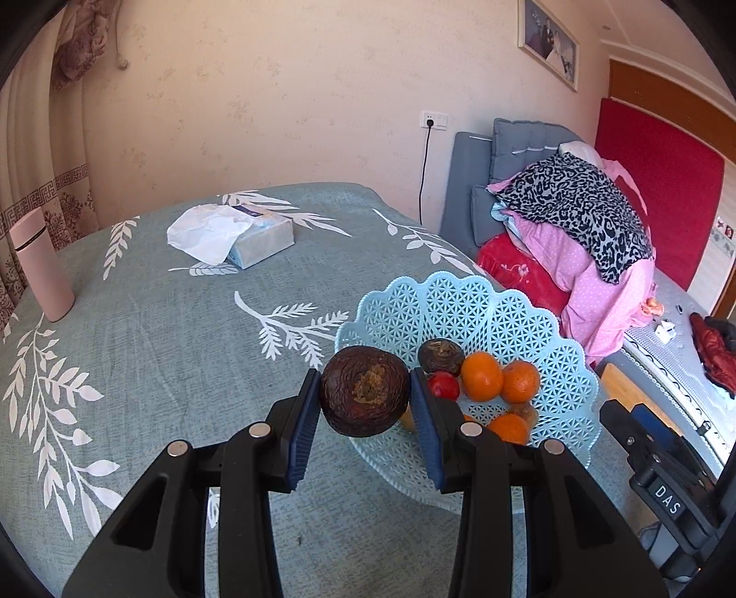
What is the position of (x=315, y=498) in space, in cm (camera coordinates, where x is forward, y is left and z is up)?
(15.4, 3.3, -12.9)

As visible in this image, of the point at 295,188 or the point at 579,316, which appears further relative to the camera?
the point at 579,316

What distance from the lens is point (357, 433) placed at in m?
0.107

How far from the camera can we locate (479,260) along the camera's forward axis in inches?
55.89

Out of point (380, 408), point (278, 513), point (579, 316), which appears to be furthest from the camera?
point (579, 316)

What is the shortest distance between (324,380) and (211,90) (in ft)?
3.610

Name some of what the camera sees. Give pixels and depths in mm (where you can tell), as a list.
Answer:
- dark brown wrinkled fruit (365, 391): 108 mm
- red fruit (444, 385): 202 mm
- leaf-patterned tablecloth (161, 322): 255 mm
- tissue box (258, 234): 333 mm
- pink bottle (41, 264)
- light blue lattice basket (460, 303): 268 mm

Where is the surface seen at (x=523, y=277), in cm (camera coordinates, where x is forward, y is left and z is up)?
(121.4, -76.9, 12.9)

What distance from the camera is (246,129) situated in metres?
0.844

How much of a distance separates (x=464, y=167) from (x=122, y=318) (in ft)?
5.164

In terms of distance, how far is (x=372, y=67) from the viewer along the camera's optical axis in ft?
2.932

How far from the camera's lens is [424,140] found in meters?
1.243

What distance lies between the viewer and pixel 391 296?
0.812 feet

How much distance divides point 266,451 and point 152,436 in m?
0.182

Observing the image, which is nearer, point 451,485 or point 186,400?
point 451,485

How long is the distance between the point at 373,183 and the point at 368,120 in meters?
0.309

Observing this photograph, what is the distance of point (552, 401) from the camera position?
0.198 m

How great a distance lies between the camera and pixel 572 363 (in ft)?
0.655
